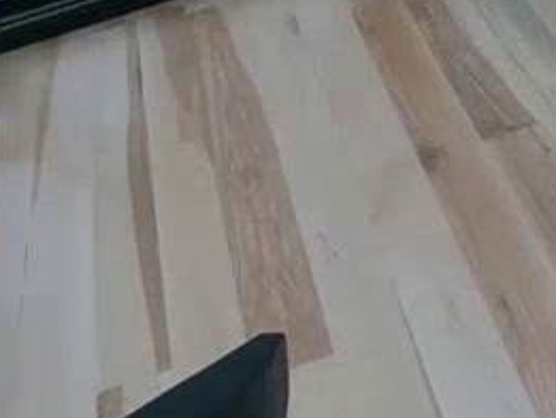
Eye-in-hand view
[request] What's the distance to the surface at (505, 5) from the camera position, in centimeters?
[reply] The camera is 52.9 centimeters from the surface at (505, 5).
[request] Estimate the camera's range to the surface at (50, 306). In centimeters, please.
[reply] 45.9 centimeters, roughly.
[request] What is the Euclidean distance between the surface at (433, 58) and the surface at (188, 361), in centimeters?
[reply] About 28.1 centimeters apart.
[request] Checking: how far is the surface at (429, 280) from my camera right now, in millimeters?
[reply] Estimated at 388 millimeters.
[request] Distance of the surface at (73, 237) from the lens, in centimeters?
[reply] Looks like 49.3 centimeters.
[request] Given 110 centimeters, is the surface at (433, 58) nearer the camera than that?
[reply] Yep
